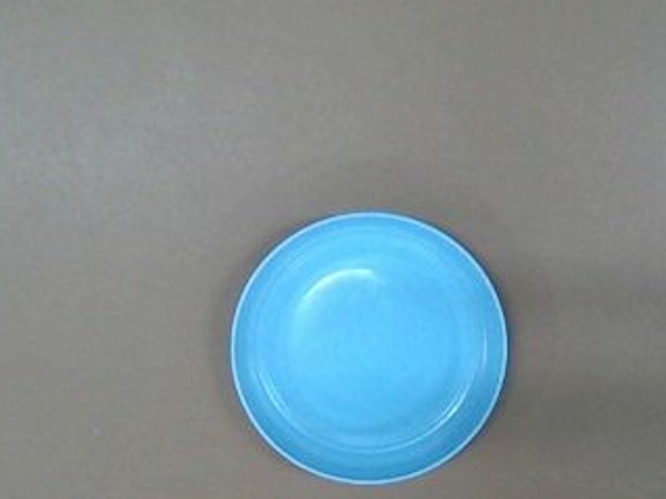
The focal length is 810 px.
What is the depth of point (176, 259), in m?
0.60
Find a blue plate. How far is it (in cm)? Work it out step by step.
Position in the image: (372, 345)
Edges: (230, 347), (508, 347)
Size in the image = 508 - 230 = 278 px
Physical size ≈ 20.2 cm
Depth = focal length · physical size / size in the image = 810 · 20.2 / 278 = 58.9 cm
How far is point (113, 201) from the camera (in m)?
0.60
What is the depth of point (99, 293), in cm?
60.7
